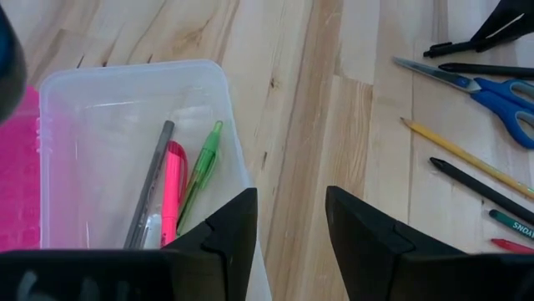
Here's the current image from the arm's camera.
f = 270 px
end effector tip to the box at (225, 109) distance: 13 cm
